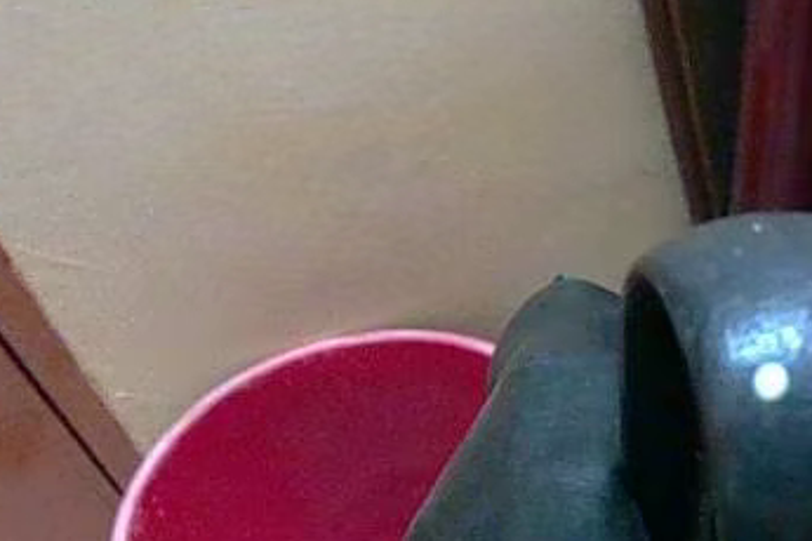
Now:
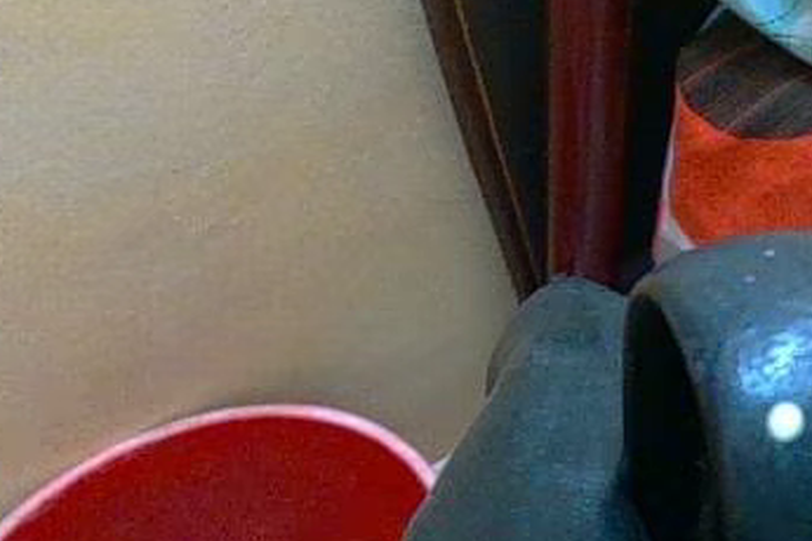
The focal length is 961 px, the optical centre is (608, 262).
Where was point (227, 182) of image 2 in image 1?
[438, 121]
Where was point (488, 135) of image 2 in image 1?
[687, 111]
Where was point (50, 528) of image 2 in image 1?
[255, 402]
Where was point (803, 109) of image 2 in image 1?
out of view
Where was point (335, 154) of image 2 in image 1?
[541, 109]
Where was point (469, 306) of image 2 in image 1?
hidden
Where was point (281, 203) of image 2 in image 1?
[486, 148]
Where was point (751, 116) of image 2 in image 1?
out of view
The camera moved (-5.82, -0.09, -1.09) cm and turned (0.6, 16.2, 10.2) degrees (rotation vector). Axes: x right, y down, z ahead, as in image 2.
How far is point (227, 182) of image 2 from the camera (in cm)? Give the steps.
Same point in image 1: (438, 121)
Lens distortion: small
Corrected for the turn = (438, 121) rotated by (-0.6, -16.2, -10.2) degrees = (112, 179)
Shift in x = 112 - 227 = -115 px
Pixels from centre = 112 - 608 = -496 px
Depth = (focal length * move right - pixels from centre * move ahead) / shift = (961 * (-5.82) - (-496) * (-1.09)) / (-115) = (-5593.02 - 540.64) / (-115) = -6133.66 / (-115) = 53.3 cm
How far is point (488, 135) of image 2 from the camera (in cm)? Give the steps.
Same point in image 1: (687, 111)
Lens distortion: small
Corrected for the turn = (687, 111) rotated by (-0.6, -16.2, -10.2) degrees = (386, 131)
Shift in x = 386 - 488 = -102 px
Pixels from centre = 386 - 608 = -222 px
Depth = (focal length * move right - pixels from centre * move ahead) / shift = (961 * (-5.82) - (-222) * (-1.09)) / (-102) = (-5593.02 - 241.98) / (-102) = -5835 / (-102) = 57.2 cm
